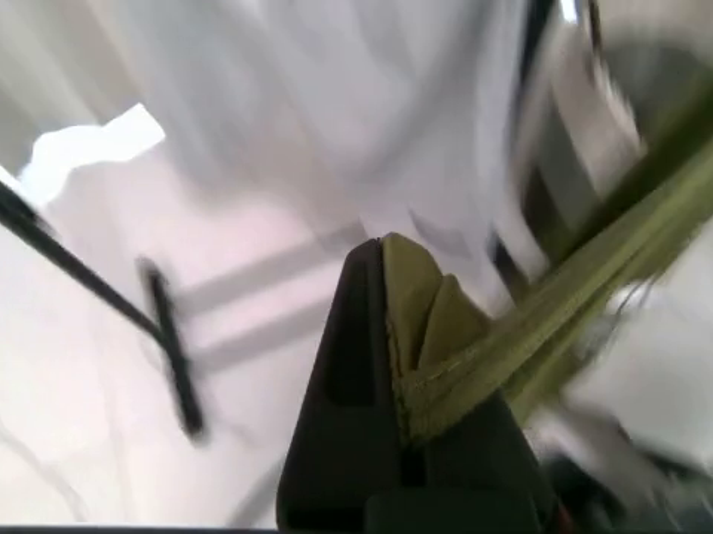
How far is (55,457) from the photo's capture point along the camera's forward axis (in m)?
0.919

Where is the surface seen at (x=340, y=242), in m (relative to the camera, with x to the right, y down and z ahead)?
(-0.037, -0.056, 1.117)

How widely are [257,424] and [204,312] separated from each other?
0.278m

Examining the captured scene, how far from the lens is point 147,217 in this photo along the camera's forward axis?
117.3 cm

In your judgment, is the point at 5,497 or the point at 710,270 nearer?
the point at 5,497

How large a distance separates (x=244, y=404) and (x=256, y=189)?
52.8cm

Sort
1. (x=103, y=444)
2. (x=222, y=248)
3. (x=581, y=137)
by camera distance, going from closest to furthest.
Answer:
(x=581, y=137), (x=103, y=444), (x=222, y=248)

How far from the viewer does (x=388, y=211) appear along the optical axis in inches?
27.31

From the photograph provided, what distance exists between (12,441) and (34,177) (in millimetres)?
643

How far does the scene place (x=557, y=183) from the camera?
0.895 meters

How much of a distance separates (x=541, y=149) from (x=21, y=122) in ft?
3.809

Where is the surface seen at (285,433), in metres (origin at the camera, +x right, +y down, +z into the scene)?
(-0.135, 0.319, 0.916)

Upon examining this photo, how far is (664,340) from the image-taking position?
0.970 m

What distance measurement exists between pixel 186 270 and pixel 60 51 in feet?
1.791

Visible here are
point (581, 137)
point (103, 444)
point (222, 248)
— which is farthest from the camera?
point (222, 248)

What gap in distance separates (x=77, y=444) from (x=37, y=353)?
0.234m

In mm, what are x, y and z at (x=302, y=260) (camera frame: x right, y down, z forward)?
(-124, -15, 1099)

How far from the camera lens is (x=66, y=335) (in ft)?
3.405

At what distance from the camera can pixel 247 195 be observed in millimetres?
1189

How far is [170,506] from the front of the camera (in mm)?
873

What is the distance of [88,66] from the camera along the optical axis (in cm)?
107.0

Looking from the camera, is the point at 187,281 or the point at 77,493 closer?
the point at 77,493
